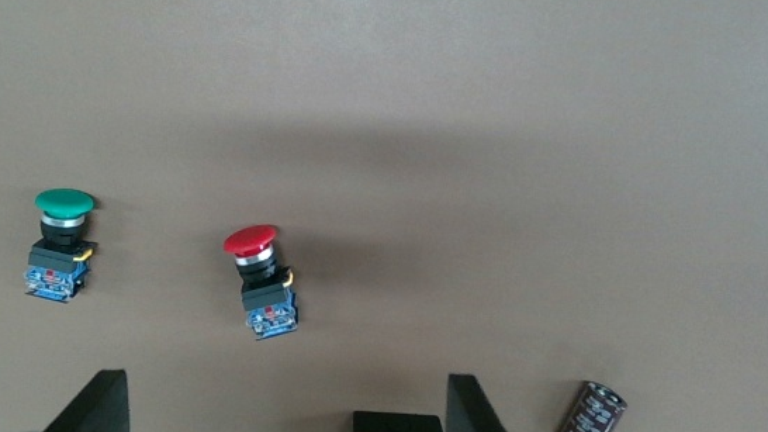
**Question:** Give the lateral move that would center the gripper on the red button near (x=259, y=270). (in mm)
**Answer:** 36 left

**Question:** Please report the distance between the lens and the red button near (x=259, y=270). (in mm) Just the number.
**Answer:** 386

